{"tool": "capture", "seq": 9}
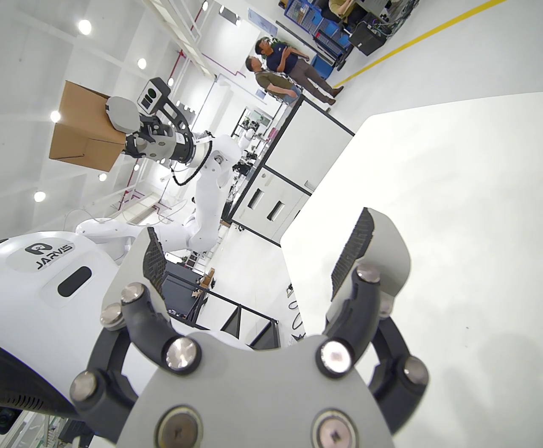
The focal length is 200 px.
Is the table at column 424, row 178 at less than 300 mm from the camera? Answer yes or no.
no
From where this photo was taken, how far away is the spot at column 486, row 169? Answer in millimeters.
288 mm
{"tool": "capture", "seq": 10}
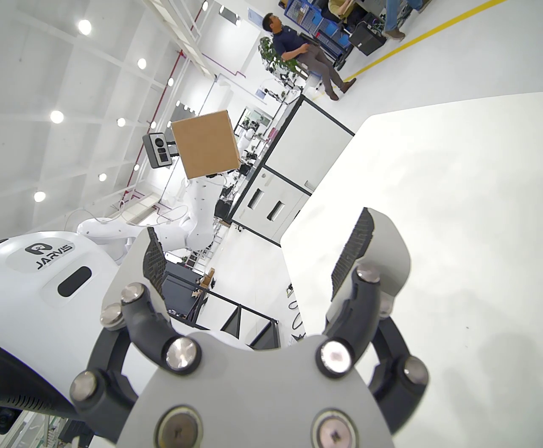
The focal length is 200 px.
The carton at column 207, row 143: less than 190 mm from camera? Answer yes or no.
no
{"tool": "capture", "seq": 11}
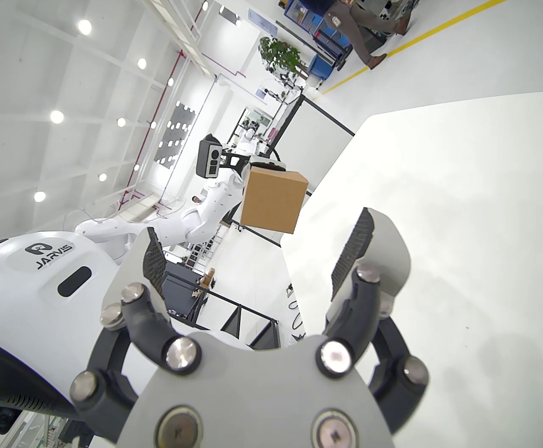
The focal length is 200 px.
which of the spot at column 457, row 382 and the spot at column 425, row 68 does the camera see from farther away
the spot at column 425, row 68
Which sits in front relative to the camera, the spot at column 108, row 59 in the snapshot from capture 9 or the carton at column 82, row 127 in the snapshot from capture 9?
the carton at column 82, row 127 in the snapshot from capture 9
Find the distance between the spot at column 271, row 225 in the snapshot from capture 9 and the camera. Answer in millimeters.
1188 mm
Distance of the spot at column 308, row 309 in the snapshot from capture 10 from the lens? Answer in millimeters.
501 mm
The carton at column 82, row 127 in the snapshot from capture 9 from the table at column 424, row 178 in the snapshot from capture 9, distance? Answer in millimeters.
577 mm
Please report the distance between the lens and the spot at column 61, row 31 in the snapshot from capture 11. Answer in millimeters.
2443 mm
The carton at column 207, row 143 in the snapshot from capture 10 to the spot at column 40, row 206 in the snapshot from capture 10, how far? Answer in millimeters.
5097 mm
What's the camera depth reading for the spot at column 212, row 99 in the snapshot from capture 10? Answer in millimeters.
5450 mm
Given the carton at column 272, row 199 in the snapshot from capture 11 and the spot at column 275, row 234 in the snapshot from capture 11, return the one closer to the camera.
the carton at column 272, row 199 in the snapshot from capture 11
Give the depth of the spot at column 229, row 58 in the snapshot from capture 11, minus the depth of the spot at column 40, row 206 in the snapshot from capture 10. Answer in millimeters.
1676 mm
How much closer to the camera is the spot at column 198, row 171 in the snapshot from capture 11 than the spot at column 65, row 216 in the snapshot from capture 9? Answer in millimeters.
3757 mm
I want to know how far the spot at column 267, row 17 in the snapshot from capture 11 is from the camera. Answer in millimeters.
3762 mm
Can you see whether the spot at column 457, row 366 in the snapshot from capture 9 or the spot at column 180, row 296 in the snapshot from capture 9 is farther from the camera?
the spot at column 180, row 296 in the snapshot from capture 9
